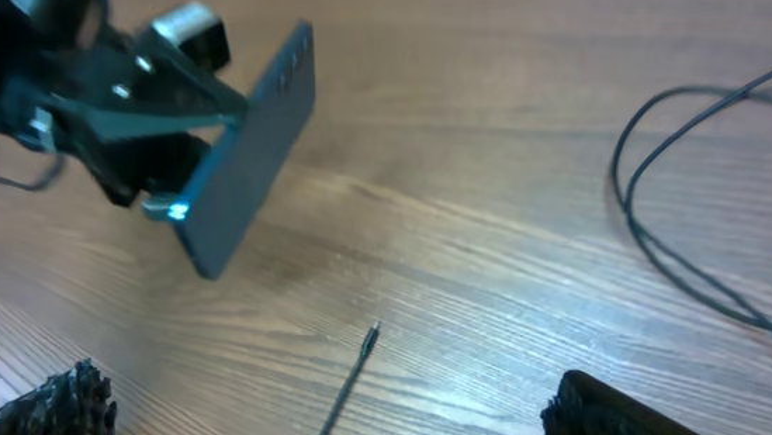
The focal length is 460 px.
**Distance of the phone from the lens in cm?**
24.9 centimetres.

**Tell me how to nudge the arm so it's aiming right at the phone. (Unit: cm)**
Left 4.9 centimetres; up 0.4 centimetres.

